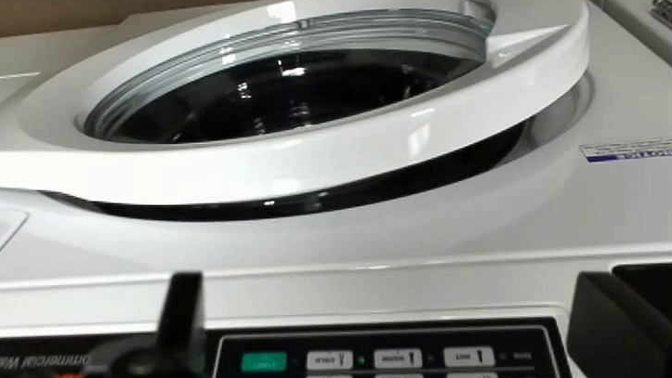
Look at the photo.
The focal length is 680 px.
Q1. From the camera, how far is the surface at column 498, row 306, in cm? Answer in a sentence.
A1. From the lens, the surface at column 498, row 306 is about 36 cm away.

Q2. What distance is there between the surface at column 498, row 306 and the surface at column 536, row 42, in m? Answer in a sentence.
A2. As the crow flies, the surface at column 498, row 306 to the surface at column 536, row 42 is 0.27 m.

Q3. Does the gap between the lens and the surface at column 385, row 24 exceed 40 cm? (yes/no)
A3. yes

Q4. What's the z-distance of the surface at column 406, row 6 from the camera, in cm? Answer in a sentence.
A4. The camera is separated from the surface at column 406, row 6 by 78 cm.

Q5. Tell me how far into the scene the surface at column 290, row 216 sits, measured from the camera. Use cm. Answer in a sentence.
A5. From the lens, the surface at column 290, row 216 is about 47 cm away.

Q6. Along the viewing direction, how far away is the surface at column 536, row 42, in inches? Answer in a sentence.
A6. The distance between the lens and the surface at column 536, row 42 is 22 in.

